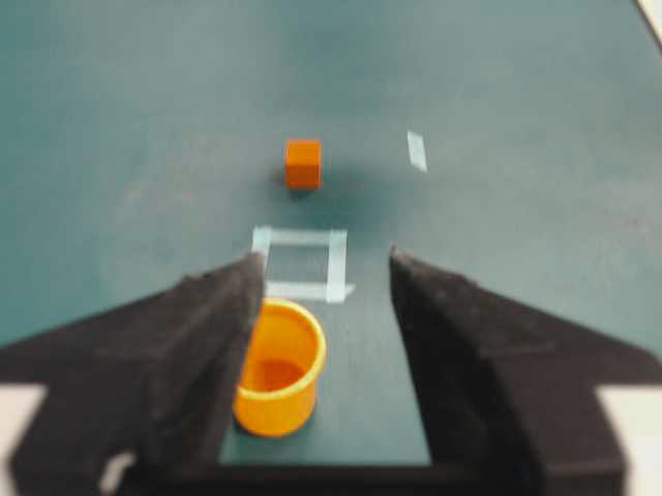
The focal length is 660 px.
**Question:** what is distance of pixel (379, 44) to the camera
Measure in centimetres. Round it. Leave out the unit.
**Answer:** 63

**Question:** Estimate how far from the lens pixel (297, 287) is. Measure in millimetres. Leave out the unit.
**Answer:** 423

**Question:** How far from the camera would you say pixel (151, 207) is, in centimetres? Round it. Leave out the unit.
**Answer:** 48

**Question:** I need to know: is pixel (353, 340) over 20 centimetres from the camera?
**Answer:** Yes

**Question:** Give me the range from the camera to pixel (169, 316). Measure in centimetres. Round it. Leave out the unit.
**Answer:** 12

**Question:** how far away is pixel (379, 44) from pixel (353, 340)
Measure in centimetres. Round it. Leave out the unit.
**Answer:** 35

